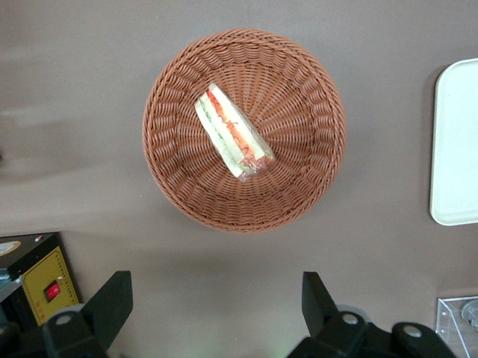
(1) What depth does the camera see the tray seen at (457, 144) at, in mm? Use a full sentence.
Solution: From the lens, the tray seen at (457, 144) is about 460 millimetres away.
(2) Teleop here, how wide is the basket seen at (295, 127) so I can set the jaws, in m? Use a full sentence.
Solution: The real-world width of the basket seen at (295, 127) is close to 0.286 metres.
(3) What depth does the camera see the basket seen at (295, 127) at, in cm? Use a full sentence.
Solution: The basket seen at (295, 127) appears at a camera distance of 44.5 centimetres.
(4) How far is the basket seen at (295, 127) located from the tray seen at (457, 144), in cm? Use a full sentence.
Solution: Between the basket seen at (295, 127) and the tray seen at (457, 144), the distance is 26.4 centimetres.
